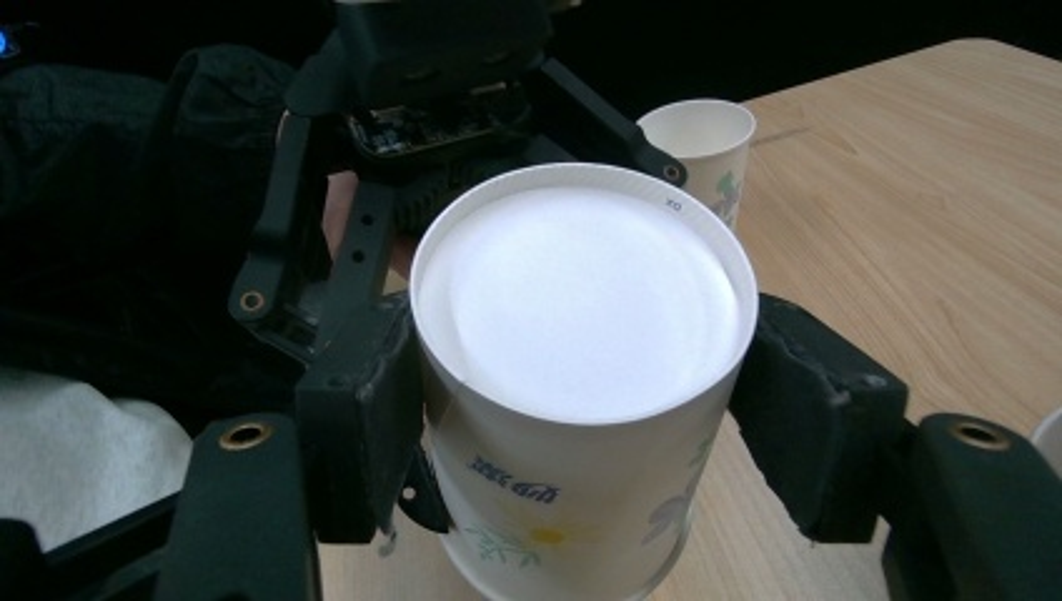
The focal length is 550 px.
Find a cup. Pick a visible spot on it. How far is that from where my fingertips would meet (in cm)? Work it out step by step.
Where the fingertips would meet: at (573, 331), depth ≈ 11.2 cm
Cup: at (584, 296), depth ≈ 8.6 cm
Ahead = object depth - fingertip depth = 8.6 - 11.2 = -2.6 cm
Right of the fingertips ≈ 0.0 cm
Down from the fingertips ≈ -0.7 cm
Straight-line distance = sqrt(ahead^2 + right^2 + down^2) = sqrt((-2.6)^2 + 0.0^2 + (-0.7)^2) = 2.7 cm
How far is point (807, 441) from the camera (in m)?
0.074
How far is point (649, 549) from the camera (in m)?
0.097
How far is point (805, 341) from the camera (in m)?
0.078
